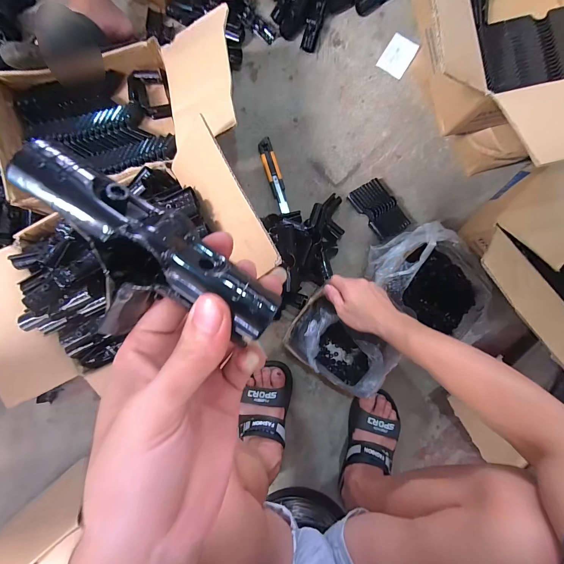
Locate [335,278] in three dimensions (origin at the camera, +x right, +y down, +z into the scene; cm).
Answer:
(9.6, -0.7, 53.4)

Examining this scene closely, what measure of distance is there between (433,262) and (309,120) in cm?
43.3

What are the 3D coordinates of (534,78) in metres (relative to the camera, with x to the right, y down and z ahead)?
(0.461, -0.371, 0.542)

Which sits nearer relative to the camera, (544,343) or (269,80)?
(544,343)

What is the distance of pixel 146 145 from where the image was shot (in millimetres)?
625

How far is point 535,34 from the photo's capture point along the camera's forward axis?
0.541 metres

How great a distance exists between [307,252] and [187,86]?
36.7 cm

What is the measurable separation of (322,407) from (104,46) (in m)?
0.899

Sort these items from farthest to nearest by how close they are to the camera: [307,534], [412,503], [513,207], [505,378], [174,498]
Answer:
[513,207]
[307,534]
[412,503]
[505,378]
[174,498]

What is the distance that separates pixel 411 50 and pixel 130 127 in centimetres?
66.2

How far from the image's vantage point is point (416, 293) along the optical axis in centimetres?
66.0

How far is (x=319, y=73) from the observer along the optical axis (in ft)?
2.320

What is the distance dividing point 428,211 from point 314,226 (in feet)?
0.964

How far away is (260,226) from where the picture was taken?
0.448 metres

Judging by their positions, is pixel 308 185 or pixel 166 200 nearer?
pixel 166 200

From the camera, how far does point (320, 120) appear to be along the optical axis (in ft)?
2.310

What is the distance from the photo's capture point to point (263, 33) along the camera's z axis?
69.7 centimetres

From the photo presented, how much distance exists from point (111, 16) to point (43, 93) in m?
0.221

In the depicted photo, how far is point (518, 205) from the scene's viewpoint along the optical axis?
0.580 metres

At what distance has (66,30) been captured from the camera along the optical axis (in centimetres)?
55.4

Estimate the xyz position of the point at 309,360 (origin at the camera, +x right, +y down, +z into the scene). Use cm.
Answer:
(5.1, 14.5, 54.7)

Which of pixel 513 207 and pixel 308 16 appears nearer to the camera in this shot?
pixel 513 207

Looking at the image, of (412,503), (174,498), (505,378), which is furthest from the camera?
(412,503)
